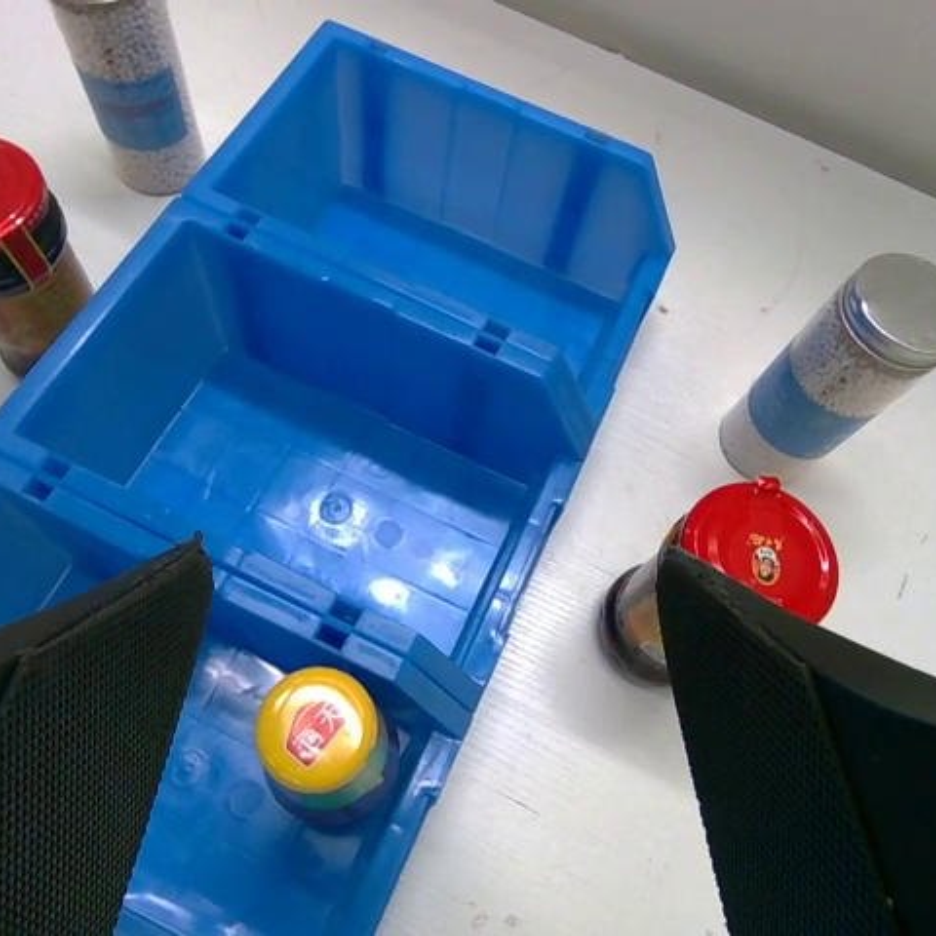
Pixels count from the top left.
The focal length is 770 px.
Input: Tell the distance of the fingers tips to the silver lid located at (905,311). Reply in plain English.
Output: The gap from the gripper tips to the silver lid located at (905,311) is around 30.1 centimetres.
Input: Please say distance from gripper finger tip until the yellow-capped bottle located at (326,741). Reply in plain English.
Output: Measured from the fingertips, the yellow-capped bottle located at (326,741) is 8.3 centimetres away.
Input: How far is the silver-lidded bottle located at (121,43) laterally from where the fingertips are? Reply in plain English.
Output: Lining my fingers up with the silver-lidded bottle located at (121,43) takes a sideways move of 18.0 centimetres to the left.
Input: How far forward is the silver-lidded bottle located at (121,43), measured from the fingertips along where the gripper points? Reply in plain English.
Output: Along the gripper's pointing direction, the silver-lidded bottle located at (121,43) lies ahead of the fingertips by 35.7 centimetres.
